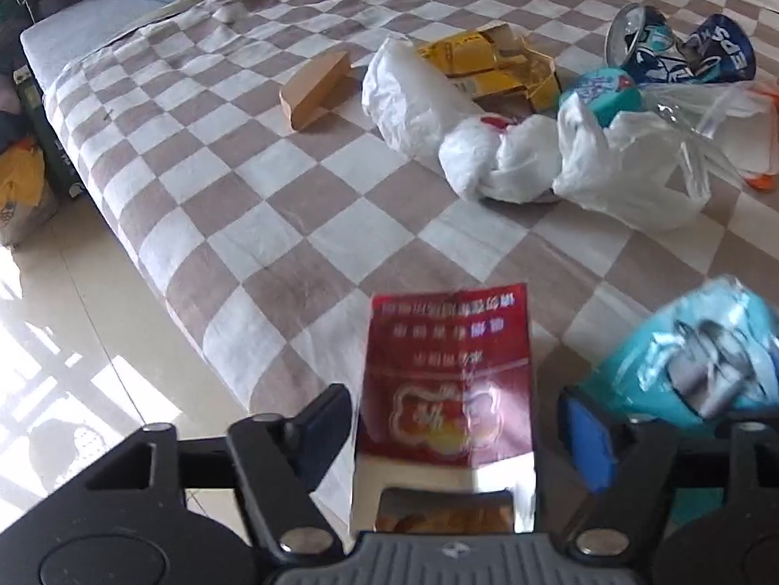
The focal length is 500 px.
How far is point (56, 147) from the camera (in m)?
1.034
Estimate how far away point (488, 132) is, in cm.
21.3
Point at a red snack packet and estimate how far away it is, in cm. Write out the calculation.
Location: (446, 408)
Endpoints: (359, 412), (532, 407)
Span in the image = sqrt((532 - 359)^2 + (412 - 407)^2) = 173 px
True span ≈ 4.7 cm
Depth = focal length * true span / span in the image = 500 * 4.7 / 173 = 13.6 cm
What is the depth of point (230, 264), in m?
0.215
